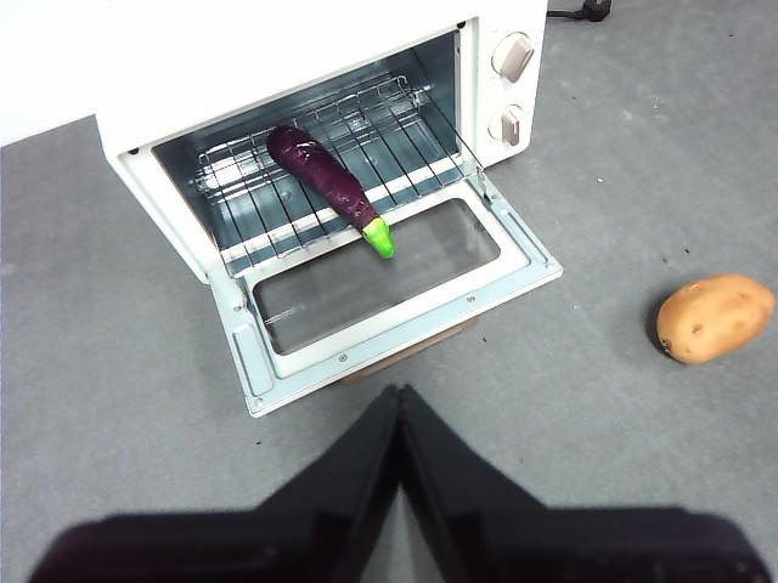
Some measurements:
The planar move that aligns the end effector with the cream-white oven is 8 cm to the left and 9 cm up.
The left-right offset of the dark purple eggplant with respect to the end effector is 6 cm to the left.
Along the gripper's pointing direction, the dark purple eggplant lies ahead of the fingertips by 37 cm.
The cream-white oven appears at a camera distance of 42 cm.
